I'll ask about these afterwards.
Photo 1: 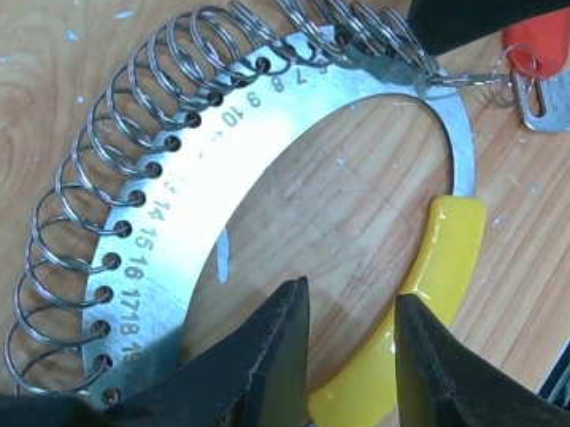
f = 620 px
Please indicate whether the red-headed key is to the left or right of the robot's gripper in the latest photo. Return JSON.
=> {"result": "right"}
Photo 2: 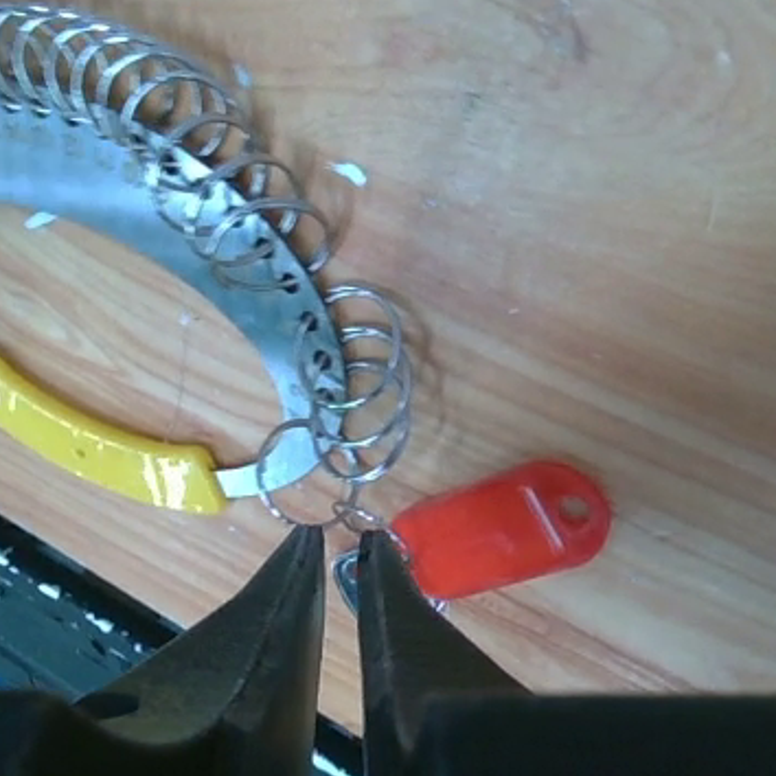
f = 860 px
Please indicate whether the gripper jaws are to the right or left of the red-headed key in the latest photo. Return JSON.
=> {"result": "left"}
